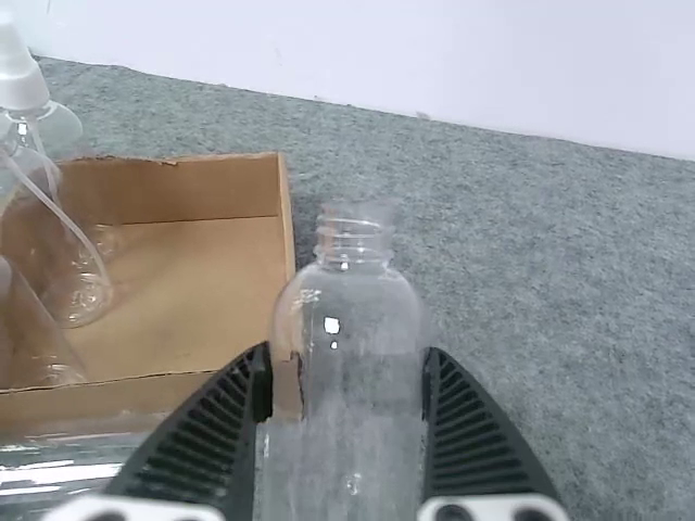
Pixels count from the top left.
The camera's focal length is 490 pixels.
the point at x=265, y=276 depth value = 24.7 centimetres
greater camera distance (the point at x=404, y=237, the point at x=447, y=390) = The point at x=404, y=237
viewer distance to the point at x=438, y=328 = 23.2 centimetres
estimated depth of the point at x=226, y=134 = 32.3 centimetres
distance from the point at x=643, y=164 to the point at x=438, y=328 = 18.9 centimetres
